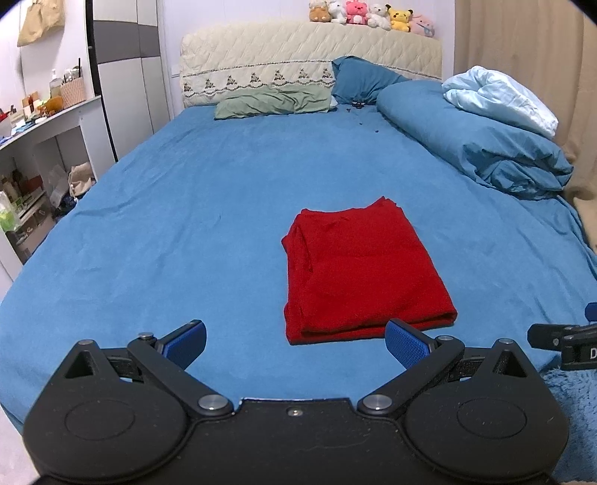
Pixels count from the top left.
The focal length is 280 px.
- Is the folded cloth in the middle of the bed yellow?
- No, the folded cloth is red.
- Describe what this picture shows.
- A robot gripper faces a bed with blue bedding, pillows and a folded cloth on it, with a cluttered desk to the left and a curtain to the right.
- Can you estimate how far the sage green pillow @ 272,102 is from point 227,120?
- Approximately 254 mm
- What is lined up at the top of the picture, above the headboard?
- It is a row of small plush toys.
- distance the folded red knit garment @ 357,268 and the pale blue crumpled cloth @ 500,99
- Approximately 762 mm
